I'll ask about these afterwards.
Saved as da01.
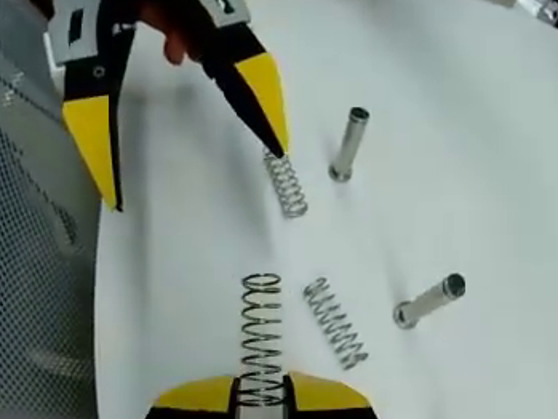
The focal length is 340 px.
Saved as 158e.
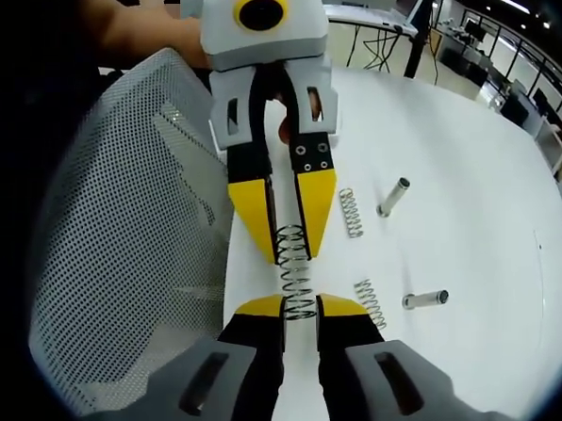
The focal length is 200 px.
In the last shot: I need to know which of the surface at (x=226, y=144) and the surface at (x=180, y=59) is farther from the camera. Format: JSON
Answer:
{"answer": "surface at (x=180, y=59)"}
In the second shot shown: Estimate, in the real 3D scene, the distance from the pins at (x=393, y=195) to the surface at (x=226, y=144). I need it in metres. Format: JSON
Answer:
{"answer_m": 0.146}
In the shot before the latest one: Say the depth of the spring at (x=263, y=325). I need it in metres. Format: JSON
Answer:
{"answer_m": 0.175}
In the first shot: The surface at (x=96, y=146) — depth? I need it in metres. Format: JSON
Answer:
{"answer_m": 0.117}
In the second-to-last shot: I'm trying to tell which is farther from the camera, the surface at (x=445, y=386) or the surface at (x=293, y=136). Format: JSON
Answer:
{"answer": "surface at (x=293, y=136)"}
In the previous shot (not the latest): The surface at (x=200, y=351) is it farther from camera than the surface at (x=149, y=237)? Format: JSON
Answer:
{"answer": false}
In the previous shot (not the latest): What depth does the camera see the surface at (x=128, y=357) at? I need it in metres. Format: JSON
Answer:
{"answer_m": 0.163}
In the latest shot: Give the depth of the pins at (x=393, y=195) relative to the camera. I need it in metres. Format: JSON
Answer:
{"answer_m": 0.162}
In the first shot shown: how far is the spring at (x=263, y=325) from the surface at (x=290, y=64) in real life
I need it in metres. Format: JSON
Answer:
{"answer_m": 0.233}
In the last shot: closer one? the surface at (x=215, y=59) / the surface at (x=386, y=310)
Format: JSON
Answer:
{"answer": "surface at (x=215, y=59)"}
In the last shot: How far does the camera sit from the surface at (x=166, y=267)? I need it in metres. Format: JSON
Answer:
{"answer_m": 0.171}
